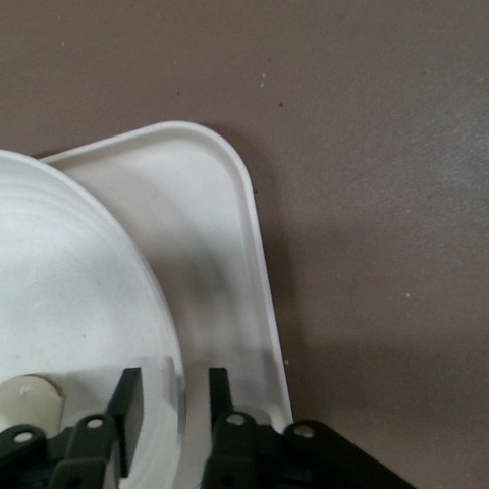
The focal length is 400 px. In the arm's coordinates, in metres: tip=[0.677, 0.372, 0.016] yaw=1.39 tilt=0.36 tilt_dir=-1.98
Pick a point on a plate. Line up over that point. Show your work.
Plate: pixel (6, 275)
Spot straight below the gripper: (176, 387)
Error right in the picture ≈ -0.093 m
Error up in the picture ≈ 0.045 m
Picture right, in the arm's axes = (cos(yaw), sin(yaw)) = (cos(1.39), sin(1.39)) = (0.180, 0.984)
Picture up, in the arm's axes = (-sin(yaw), cos(yaw)) = (-0.984, 0.180)
Move = error right × picture right + error up × picture up = -0.093 × (0.180, 0.984) + 0.045 × (-0.984, 0.180) = (-0.061, -0.083) m
New position = tip + move = (0.677, 0.372) + (-0.061, -0.083) = (0.616, 0.289) m
Length of the move = √((-0.061)² + (-0.083)²) = 0.103 m
Lined up before moving (within 0.02 m)? 0.103 ≥ 0.02, so no
